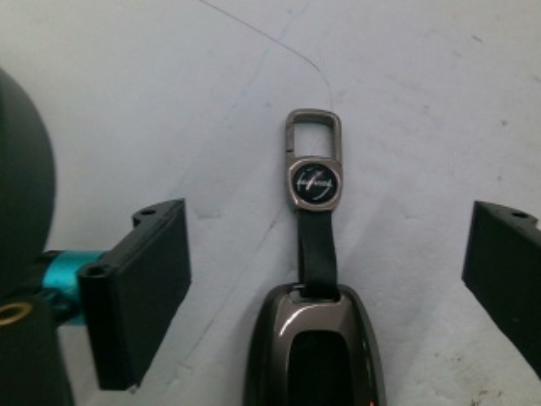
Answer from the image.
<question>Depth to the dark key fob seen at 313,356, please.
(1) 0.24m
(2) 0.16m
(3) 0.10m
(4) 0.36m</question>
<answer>3</answer>
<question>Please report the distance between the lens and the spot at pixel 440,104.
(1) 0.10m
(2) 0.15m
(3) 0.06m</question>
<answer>2</answer>
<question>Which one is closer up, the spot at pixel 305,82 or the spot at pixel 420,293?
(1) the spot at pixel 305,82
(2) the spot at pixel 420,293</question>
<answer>2</answer>
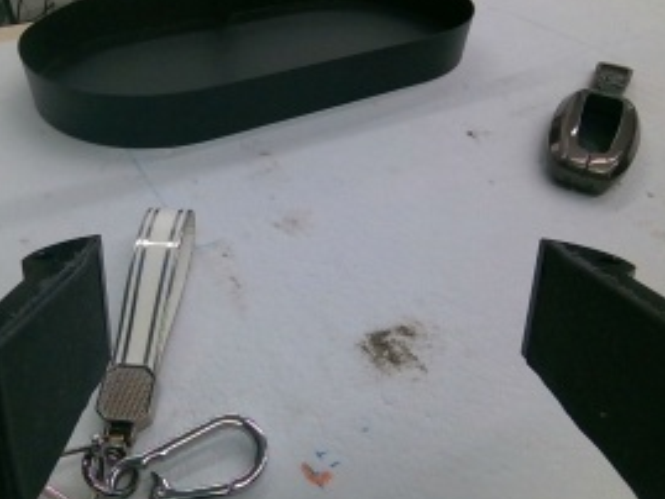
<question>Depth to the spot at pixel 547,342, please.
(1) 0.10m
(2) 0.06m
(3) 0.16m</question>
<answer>1</answer>
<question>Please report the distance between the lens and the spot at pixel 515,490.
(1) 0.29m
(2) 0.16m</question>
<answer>2</answer>
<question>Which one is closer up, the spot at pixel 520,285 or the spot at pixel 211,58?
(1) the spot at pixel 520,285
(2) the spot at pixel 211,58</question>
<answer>1</answer>
